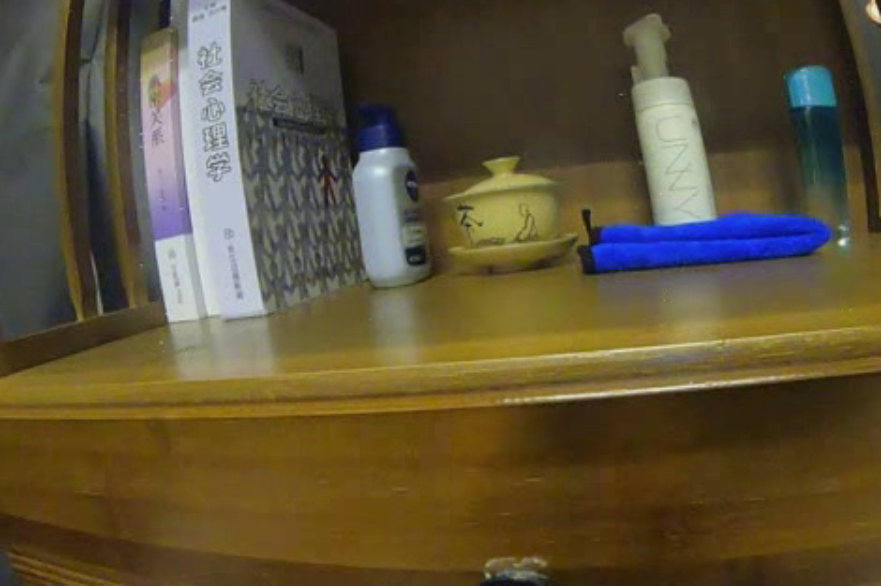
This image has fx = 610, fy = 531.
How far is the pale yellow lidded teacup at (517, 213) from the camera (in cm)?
39.8
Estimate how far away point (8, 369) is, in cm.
24.0
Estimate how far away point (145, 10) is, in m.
0.325
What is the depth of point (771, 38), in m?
0.415
